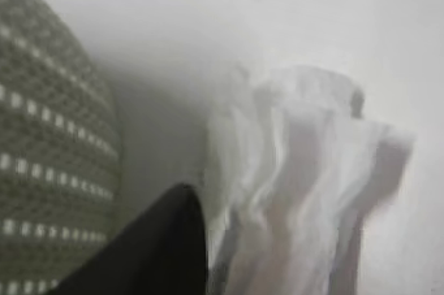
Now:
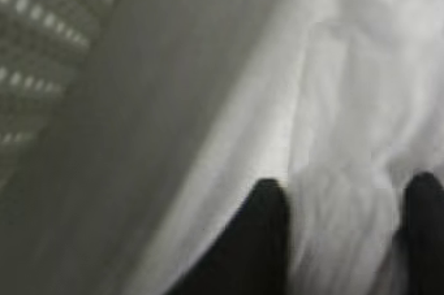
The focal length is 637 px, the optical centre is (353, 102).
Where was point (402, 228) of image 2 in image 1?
on the gripper
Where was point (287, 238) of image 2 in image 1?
on the gripper
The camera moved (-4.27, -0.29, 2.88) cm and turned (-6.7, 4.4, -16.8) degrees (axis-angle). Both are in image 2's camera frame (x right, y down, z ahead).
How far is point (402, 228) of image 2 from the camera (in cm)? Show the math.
In image 1: it moves with the camera, so can't triangulate
Depth ≈ 11.1 cm
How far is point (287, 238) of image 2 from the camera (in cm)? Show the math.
In image 1: it moves with the camera, so can't triangulate
Depth ≈ 11.1 cm
